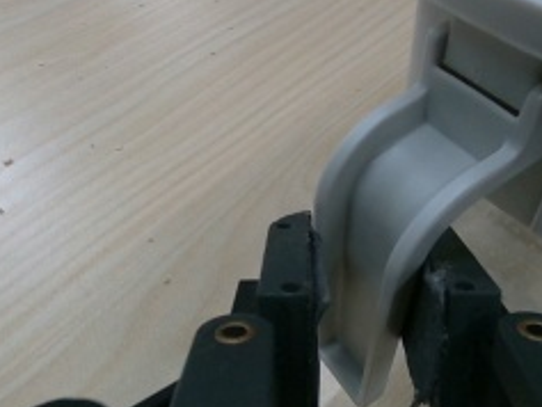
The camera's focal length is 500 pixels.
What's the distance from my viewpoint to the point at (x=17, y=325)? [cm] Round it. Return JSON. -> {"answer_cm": 17}
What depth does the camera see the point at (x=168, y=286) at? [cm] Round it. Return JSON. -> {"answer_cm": 17}
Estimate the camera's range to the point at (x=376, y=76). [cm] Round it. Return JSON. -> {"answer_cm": 23}
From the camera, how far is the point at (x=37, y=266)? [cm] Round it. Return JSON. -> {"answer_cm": 18}
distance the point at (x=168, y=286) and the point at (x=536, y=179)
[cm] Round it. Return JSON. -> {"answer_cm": 13}
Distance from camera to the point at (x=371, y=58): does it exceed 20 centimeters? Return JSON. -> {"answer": true}
